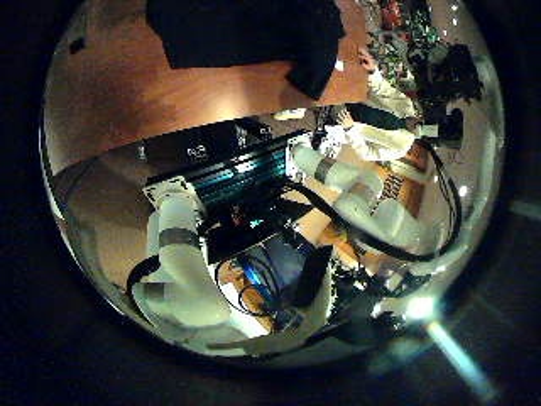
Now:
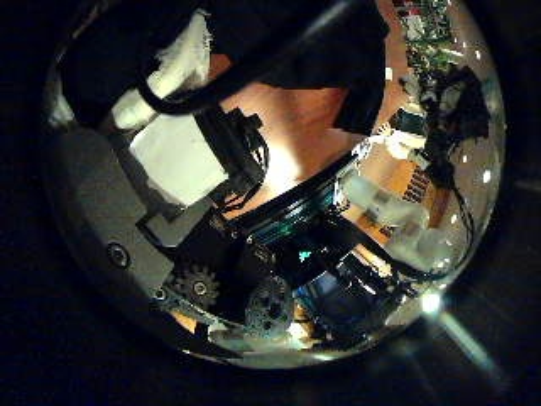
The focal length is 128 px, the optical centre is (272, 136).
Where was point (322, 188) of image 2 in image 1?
[272, 150]
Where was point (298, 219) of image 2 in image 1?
[246, 179]
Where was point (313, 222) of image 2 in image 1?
[265, 191]
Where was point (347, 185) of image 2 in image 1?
[297, 154]
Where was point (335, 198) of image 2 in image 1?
[288, 170]
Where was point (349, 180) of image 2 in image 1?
[299, 149]
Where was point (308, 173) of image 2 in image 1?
[254, 110]
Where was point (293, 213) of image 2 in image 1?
[243, 168]
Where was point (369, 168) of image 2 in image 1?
hidden
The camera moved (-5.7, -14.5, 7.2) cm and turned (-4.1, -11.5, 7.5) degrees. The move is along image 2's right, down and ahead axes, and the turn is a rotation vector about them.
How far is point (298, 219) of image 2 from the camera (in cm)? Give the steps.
Same point in image 1: (246, 179)
Lens distortion: too large to triangulate
Estimated depth ≈ 34.9 cm
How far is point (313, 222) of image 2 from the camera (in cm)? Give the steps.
Same point in image 1: (265, 191)
Lens distortion: too large to triangulate
Estimated depth ≈ 40.3 cm
